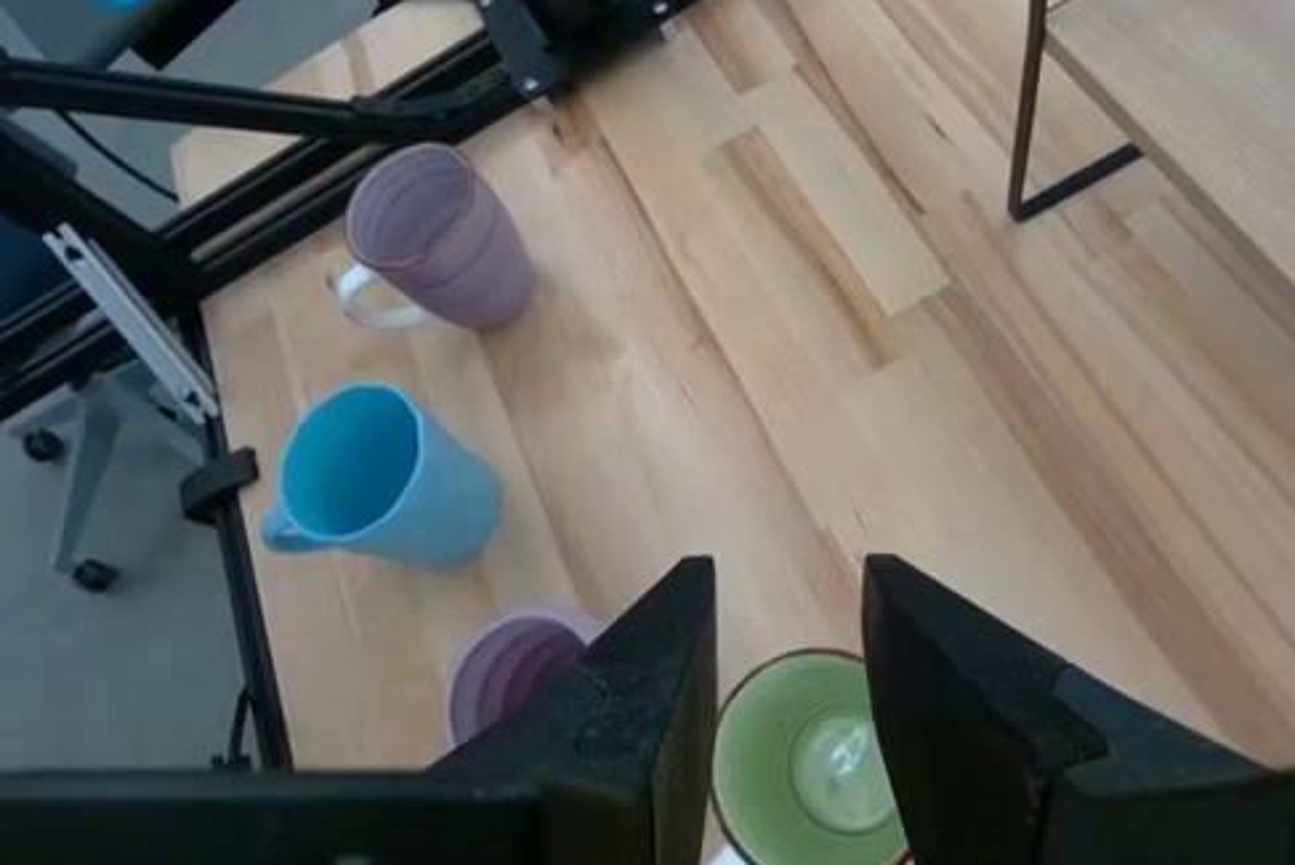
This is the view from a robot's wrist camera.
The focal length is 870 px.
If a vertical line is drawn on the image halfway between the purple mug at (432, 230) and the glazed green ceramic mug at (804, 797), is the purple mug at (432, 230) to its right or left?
Left.
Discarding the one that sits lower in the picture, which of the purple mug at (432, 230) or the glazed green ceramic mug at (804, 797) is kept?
The purple mug.
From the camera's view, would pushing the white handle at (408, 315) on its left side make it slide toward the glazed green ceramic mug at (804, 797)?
Yes.
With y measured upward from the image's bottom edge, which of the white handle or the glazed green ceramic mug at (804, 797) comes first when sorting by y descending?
The white handle.
